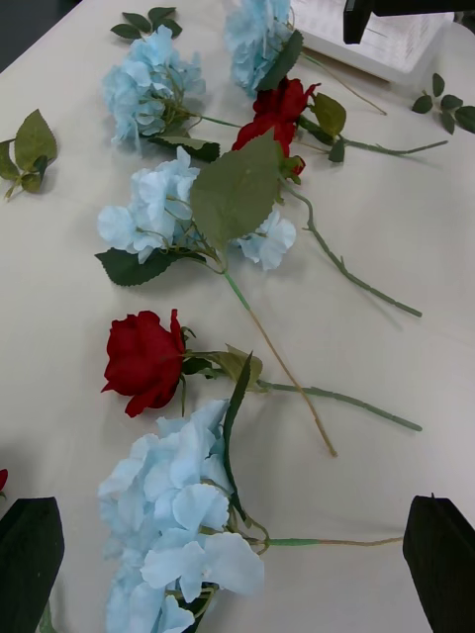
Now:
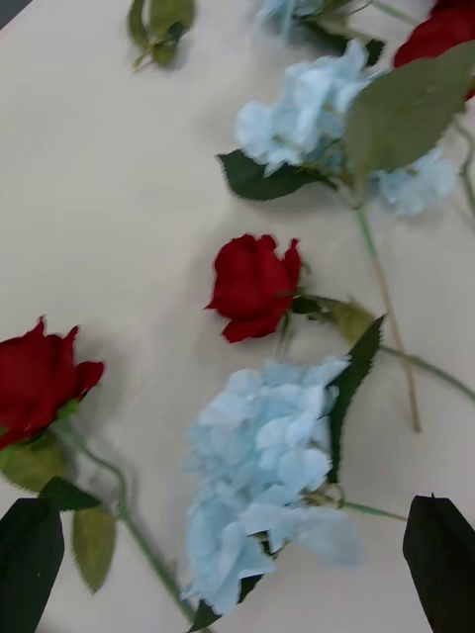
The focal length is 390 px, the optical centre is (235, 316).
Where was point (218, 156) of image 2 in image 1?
[96, 256]
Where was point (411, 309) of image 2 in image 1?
[298, 347]
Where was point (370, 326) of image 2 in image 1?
[244, 365]
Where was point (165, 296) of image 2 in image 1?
[65, 390]
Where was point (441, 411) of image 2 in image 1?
[350, 432]
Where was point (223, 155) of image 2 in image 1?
[99, 254]
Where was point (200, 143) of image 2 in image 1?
[78, 248]
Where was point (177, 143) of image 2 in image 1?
[56, 252]
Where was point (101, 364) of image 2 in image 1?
[5, 471]
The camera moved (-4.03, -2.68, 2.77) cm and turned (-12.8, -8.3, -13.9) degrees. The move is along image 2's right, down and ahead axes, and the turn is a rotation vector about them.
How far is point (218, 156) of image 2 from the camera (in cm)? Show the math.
Match in image 1: (96, 256)
Lens distortion: small
Without the rotation = (96, 256) rotated by (12.8, 8.3, 13.9) degrees = (179, 140)
Shift in x = 179 - 218 = -39 px
Pixels from centre = 179 - 235 = -56 px
Depth = (focal length · move right - pixels from centre · move ahead) / shift = (390 · (-4.03) - (-56) · 2.77) / (-39) = (-1571.7 - (-155.12)) / (-39) = -1416.58 / (-39) = 36.3 cm
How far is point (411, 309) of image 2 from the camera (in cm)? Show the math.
Match in image 1: (298, 347)
Lens distortion: small
Without the rotation = (298, 347) rotated by (12.8, 8.3, 13.9) degrees = (359, 282)
Shift in x = 359 - 411 = -52 px
Pixels from centre = 359 - 235 = 124 px
Depth = (focal length · move right - pixels from centre · move ahead) / shift = (390 · (-4.03) - 124 · 2.77) / (-52) = (-1571.7 - 343.48) / (-52) = -1915.18 / (-52) = 36.8 cm
